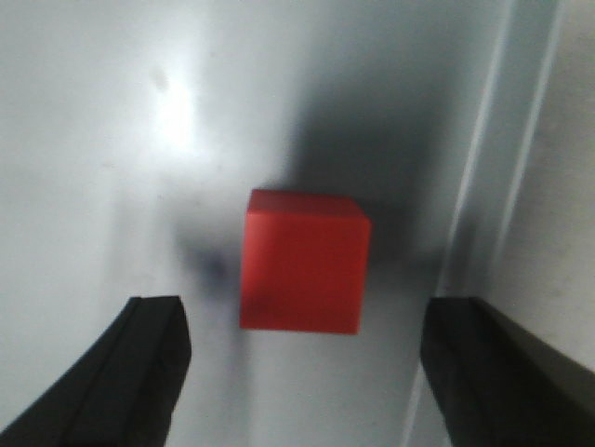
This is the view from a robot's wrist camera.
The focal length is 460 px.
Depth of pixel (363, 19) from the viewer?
155 millimetres.
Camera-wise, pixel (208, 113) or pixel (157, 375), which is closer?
Pixel (157, 375).
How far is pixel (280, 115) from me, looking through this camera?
159 millimetres.
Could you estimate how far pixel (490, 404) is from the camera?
80 millimetres.
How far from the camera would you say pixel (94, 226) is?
163 millimetres.
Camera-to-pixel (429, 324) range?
115 millimetres.
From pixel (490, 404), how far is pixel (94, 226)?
137 millimetres.
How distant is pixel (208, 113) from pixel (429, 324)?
97 millimetres.
